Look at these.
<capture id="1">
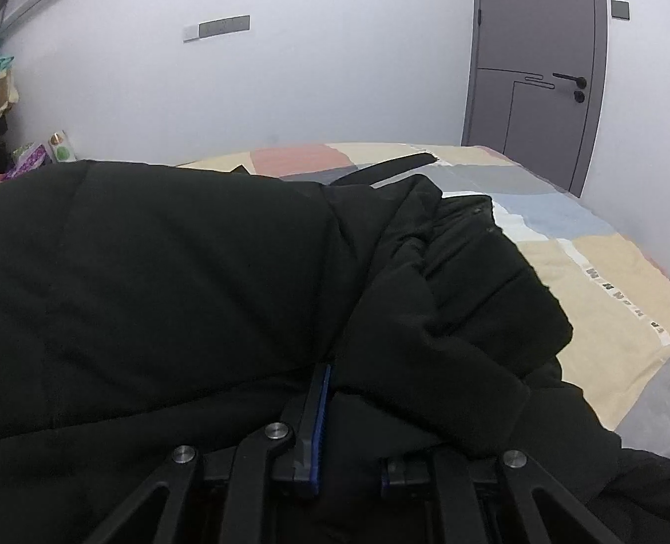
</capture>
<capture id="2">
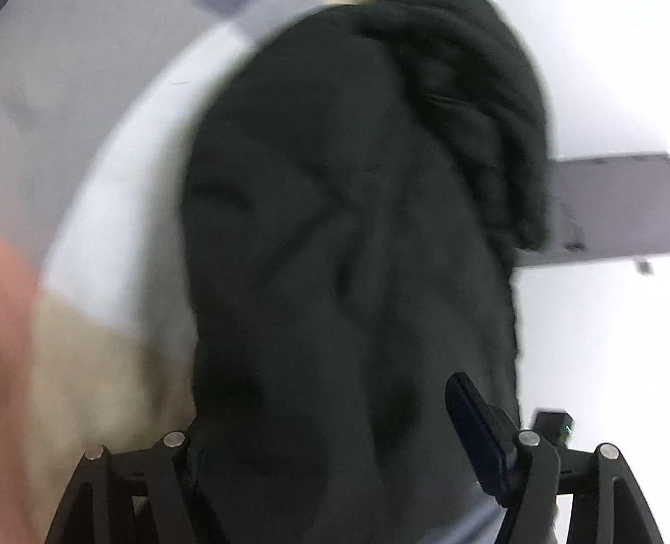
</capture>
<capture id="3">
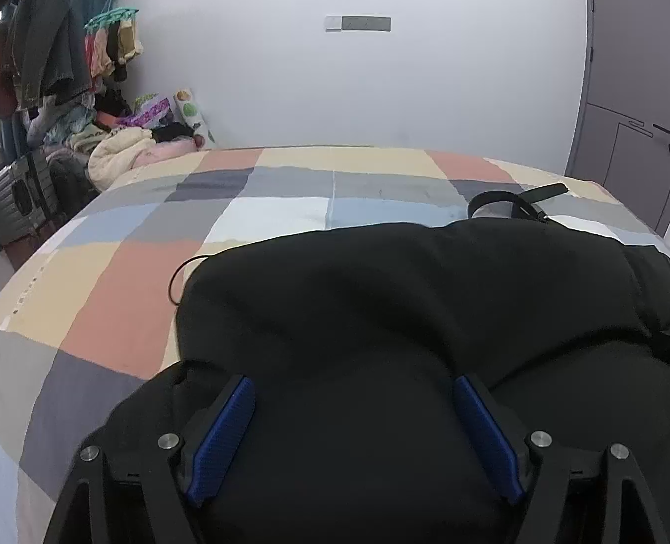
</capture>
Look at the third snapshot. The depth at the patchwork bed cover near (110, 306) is 13 inches.
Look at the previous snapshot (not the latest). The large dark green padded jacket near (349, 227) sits 6 inches from the camera.
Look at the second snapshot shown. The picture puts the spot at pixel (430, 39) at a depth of 8 inches.
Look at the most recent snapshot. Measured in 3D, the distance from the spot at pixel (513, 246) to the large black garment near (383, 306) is 3 inches.
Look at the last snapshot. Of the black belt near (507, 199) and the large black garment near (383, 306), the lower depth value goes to the large black garment.
